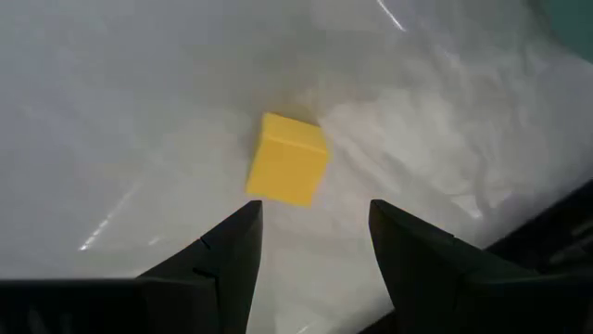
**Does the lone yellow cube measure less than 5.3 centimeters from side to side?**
Yes

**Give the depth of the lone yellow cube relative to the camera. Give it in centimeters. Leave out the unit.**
11.9

